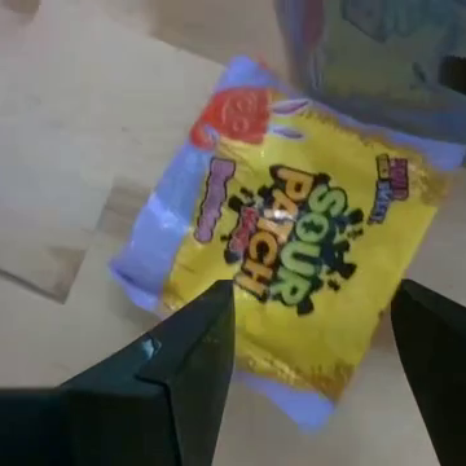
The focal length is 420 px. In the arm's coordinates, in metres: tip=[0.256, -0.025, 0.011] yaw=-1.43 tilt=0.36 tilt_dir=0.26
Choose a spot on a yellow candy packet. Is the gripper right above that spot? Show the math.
Yellow candy packet: pixel (291, 207)
Going straight down, the gripper lands at: (326, 300)
Offset right in the picture ≈ -0.010 m
Offset up in the picture ≈ 0.025 m
Picture right, in the arm's axes = (cos(yaw), sin(yaw)) = (cos(-1.43), sin(-1.43)) = (0.140, -0.990)
Picture up, in the arm's axes = (-sin(yaw), cos(yaw)) = (0.990, 0.140)
Move = offset right * picture right + offset up * picture up = -0.010 * (0.140, -0.990) + 0.025 * (0.990, 0.140) = (0.023, 0.013) m
Goal = tip + move = (0.256, -0.025) + (0.023, 0.013) = (0.279, -0.012) m
Distance to move = sqrt(0.023^2 + 0.013^2) = 0.026 m
Lined up (within 0.02 m)? 0.026 >= 0.02, so no
